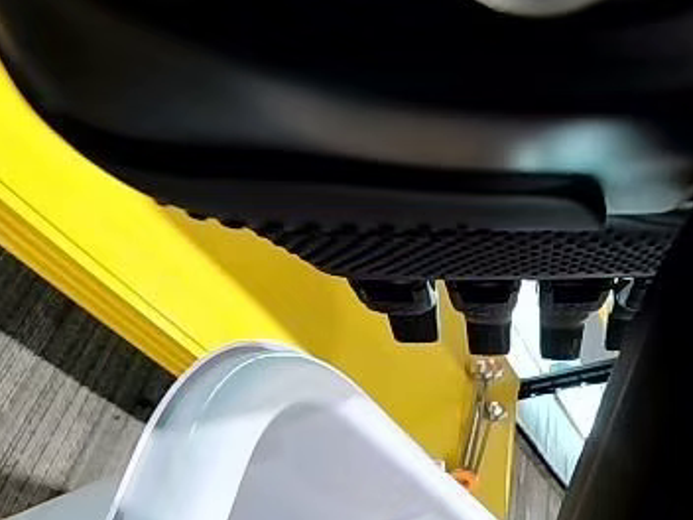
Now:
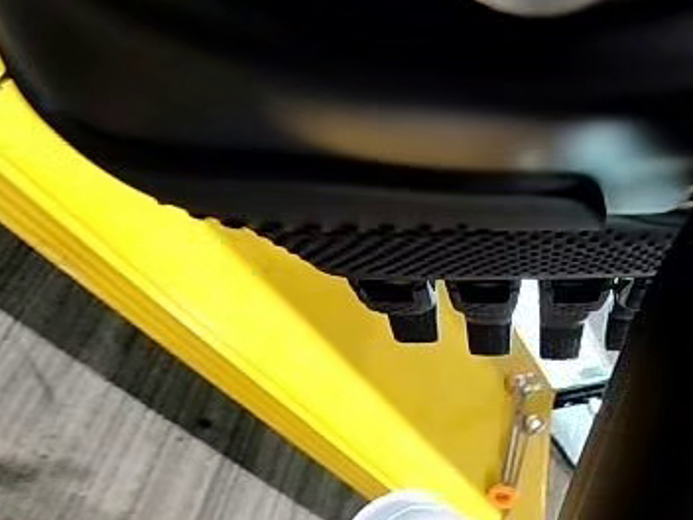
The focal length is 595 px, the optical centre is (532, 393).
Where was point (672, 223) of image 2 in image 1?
on the gripper
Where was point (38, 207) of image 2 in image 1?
out of view
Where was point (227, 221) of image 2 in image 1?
on the gripper
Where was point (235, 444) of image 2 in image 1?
hidden
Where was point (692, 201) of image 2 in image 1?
on the gripper
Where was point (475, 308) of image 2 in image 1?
on the gripper
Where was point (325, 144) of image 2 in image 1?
on the gripper
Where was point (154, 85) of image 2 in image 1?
on the gripper
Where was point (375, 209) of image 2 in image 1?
on the gripper
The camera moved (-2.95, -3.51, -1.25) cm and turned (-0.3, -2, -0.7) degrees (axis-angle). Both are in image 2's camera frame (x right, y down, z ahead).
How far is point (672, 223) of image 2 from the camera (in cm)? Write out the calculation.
Same point in image 1: it moves with the camera, so can't triangulate
Depth ~ 7.7 cm
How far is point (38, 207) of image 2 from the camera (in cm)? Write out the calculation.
Same point in image 1: out of view, so can't triangulate
Depth ~ 39.7 cm
